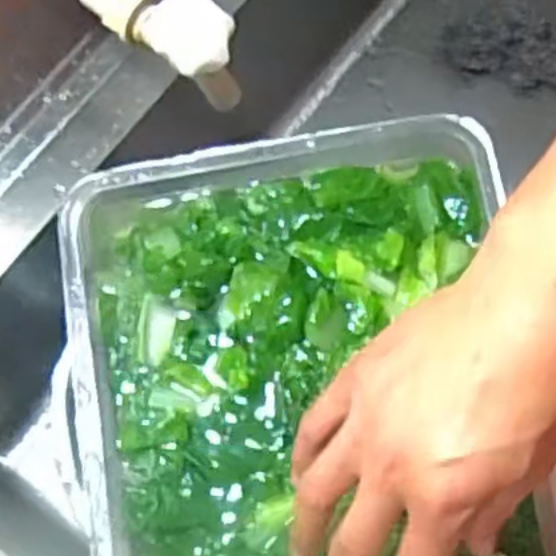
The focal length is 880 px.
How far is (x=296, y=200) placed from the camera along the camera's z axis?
1.598ft

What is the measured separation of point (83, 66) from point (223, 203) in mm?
328

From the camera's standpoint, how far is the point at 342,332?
0.463 meters

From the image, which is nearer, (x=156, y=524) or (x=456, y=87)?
(x=156, y=524)

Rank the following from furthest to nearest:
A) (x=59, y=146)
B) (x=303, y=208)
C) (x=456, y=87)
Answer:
(x=456, y=87) > (x=59, y=146) > (x=303, y=208)

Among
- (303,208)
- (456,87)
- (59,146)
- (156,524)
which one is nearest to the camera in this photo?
(156,524)

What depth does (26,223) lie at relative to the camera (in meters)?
0.743

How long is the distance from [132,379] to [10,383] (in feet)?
1.544

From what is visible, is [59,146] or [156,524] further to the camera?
[59,146]

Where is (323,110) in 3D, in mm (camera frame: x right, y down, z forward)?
(53, -186, 1002)

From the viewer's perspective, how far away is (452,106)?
996 mm

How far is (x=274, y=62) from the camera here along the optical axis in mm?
1251

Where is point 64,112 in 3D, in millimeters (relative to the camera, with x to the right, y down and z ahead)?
(-174, -134, 762)

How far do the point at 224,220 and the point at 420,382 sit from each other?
0.579ft

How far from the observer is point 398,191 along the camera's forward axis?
487mm

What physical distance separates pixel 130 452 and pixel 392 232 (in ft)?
0.592

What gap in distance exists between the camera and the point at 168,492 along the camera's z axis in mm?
439

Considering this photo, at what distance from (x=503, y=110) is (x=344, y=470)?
704 mm

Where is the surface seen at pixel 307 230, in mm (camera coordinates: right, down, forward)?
(17, -25, 479)

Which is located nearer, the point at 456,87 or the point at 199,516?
the point at 199,516

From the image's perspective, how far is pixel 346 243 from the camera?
0.478 m

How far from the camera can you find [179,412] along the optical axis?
1.493ft

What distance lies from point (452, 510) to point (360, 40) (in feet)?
2.587
